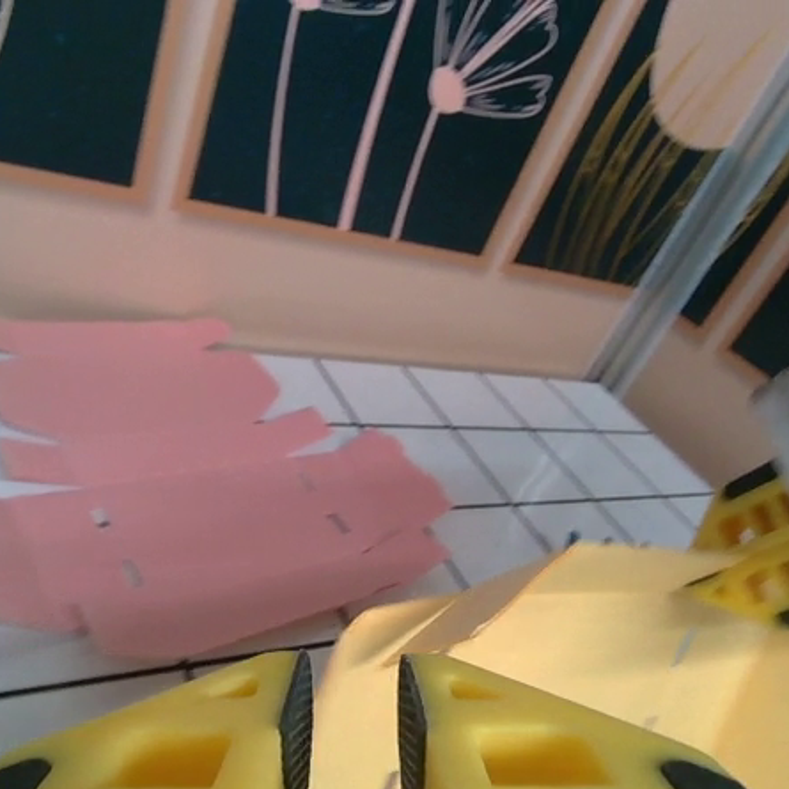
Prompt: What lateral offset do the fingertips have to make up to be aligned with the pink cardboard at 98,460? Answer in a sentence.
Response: Taken left-right from the claw, the pink cardboard at 98,460 is located 15.9 cm to the left.

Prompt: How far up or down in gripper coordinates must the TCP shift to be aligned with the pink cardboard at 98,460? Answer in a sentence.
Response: The up/down offset of the pink cardboard at 98,460 from the tool axis, in the gripper's own frame, is 14.1 cm down.

